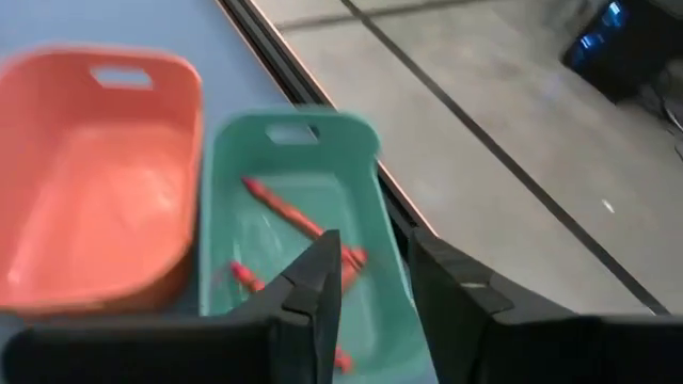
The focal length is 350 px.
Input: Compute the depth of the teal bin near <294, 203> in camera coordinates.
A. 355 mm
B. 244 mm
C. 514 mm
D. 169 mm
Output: B
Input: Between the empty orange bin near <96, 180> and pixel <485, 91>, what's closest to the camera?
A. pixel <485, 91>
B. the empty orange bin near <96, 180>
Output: B
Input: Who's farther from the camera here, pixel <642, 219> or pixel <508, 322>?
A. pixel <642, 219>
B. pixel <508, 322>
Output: A
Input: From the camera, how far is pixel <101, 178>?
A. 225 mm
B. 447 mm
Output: A
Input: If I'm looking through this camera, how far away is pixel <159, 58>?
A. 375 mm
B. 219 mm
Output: B
